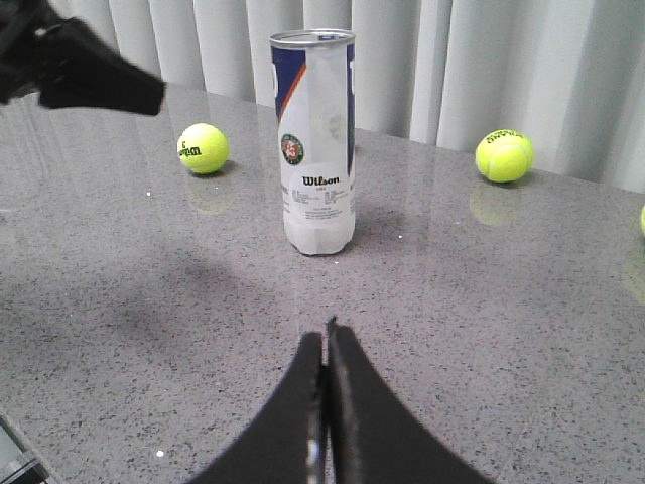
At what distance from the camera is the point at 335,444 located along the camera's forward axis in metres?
0.096

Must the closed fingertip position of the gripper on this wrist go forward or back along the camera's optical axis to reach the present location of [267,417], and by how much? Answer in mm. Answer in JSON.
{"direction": "back", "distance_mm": 39}

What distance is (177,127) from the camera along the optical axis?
860 mm

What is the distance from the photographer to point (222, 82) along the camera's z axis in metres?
1.013

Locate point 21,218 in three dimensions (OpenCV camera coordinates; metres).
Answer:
(-0.355, -0.014, 0.598)

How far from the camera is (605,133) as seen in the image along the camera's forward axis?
0.638m

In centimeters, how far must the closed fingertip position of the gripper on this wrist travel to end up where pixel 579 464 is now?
27.3

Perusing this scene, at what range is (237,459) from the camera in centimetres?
6.7

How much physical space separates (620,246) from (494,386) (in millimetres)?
254

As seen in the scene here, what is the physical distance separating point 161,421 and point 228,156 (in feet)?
1.532

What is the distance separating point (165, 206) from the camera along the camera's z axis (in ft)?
2.011

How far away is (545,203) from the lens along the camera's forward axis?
59.3 cm

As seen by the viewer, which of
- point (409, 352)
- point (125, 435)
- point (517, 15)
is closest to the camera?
point (125, 435)

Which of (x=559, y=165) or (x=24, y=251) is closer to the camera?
(x=24, y=251)

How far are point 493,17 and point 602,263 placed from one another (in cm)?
34.5

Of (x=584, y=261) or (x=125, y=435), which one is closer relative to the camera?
(x=125, y=435)

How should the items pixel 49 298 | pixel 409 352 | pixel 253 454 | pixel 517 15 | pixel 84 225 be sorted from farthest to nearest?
pixel 517 15
pixel 84 225
pixel 49 298
pixel 409 352
pixel 253 454

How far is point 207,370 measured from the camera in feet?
1.254

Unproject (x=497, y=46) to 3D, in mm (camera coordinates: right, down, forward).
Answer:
(234, -241, 658)

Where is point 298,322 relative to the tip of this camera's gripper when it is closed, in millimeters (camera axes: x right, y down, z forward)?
(-21, 47, 310)

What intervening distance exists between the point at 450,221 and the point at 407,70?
0.301m

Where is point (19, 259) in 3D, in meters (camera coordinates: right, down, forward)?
(-0.311, 0.030, 0.521)

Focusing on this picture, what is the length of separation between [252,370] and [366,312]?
0.113 meters

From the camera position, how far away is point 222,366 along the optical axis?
1.266ft

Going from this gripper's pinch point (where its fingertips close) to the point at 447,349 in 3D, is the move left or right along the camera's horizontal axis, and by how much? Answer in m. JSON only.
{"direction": "right", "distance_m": 0.099}

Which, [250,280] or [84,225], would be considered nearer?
[250,280]

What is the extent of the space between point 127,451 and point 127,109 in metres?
0.227
